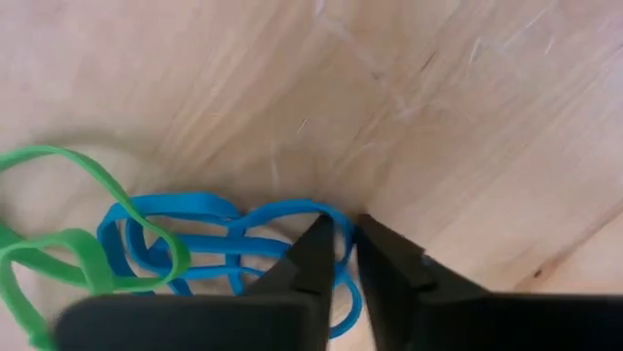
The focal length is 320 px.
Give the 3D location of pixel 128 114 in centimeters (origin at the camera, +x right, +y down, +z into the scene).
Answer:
(-5.2, -1.8, 8.8)

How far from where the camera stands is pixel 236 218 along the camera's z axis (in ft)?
0.33

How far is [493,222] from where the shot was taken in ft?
0.36

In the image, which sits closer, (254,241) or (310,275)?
(310,275)

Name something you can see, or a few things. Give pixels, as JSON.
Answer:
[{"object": "blue rubber band", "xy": [209, 239]}]

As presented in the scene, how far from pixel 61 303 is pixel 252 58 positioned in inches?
4.51

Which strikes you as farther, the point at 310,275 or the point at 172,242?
the point at 172,242

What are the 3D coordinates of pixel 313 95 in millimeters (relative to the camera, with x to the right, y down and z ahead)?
(0, -23, 88)

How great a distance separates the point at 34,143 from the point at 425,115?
4.48 inches

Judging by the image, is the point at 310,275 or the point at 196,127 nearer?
the point at 310,275

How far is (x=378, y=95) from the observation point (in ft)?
0.29

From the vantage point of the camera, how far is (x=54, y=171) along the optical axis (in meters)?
0.09

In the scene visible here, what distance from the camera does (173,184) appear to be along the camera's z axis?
0.322 feet

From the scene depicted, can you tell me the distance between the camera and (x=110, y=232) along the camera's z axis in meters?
0.10

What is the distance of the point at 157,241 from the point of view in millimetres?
103

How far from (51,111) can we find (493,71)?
12.3 centimetres

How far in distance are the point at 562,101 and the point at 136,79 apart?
0.12m

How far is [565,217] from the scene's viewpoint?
11.2 centimetres
